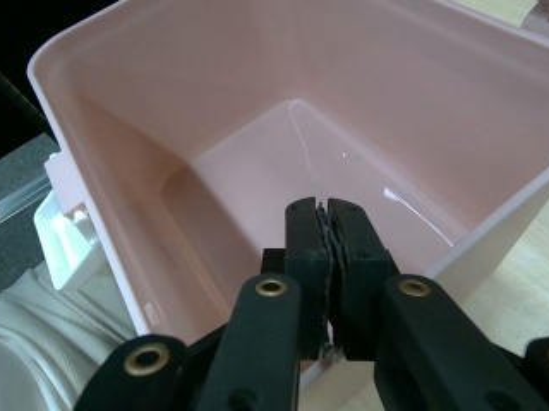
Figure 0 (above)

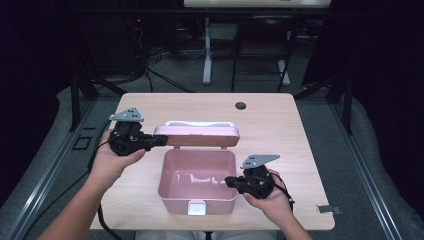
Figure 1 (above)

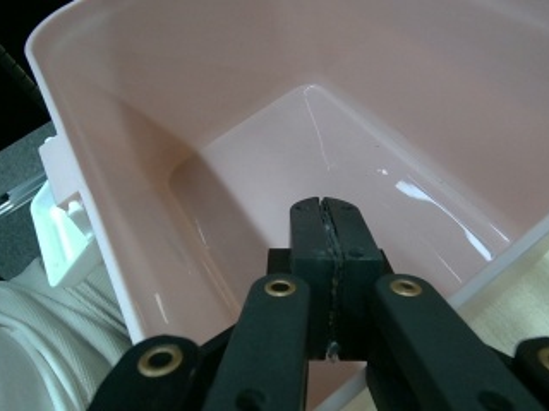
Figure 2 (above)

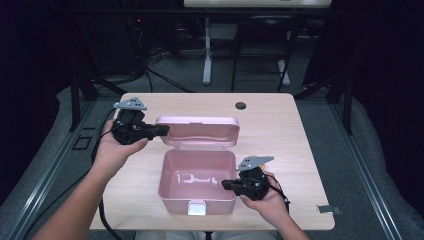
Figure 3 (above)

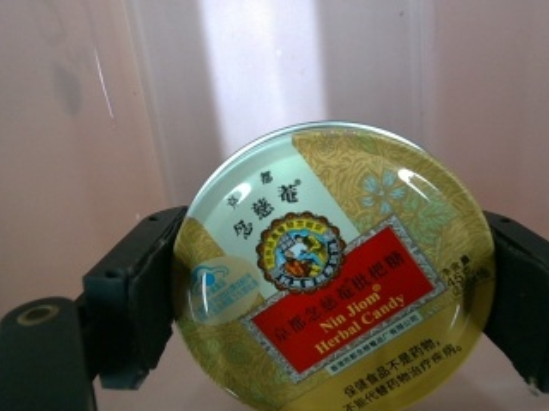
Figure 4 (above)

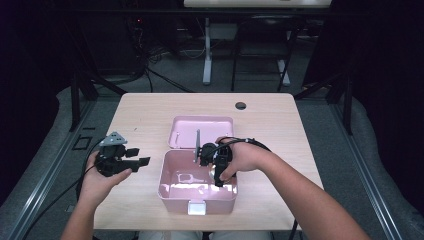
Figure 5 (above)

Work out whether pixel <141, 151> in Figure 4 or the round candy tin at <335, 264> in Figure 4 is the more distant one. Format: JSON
{"answer": "pixel <141, 151> in Figure 4"}
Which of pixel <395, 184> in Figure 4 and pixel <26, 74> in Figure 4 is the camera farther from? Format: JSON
{"answer": "pixel <26, 74> in Figure 4"}
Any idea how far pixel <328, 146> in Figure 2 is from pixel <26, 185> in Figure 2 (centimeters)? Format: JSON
{"answer_cm": 130.9}
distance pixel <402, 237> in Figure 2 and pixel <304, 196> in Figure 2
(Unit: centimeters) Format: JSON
{"answer_cm": 6.8}
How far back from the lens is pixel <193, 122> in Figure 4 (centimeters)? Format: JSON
{"answer_cm": 19.8}
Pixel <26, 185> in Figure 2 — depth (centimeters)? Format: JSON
{"answer_cm": 125.4}
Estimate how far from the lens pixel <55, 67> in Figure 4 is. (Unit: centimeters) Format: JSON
{"answer_cm": 19.3}
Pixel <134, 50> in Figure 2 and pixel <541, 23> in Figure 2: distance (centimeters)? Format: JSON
{"answer_cm": 19.7}
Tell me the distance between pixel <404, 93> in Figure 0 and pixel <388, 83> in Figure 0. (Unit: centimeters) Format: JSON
{"answer_cm": 1.2}
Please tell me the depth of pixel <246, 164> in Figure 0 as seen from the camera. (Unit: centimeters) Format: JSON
{"answer_cm": 29.0}
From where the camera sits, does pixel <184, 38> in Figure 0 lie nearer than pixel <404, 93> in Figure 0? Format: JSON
{"answer": false}
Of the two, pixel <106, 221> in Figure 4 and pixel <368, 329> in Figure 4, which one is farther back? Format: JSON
{"answer": "pixel <106, 221> in Figure 4"}
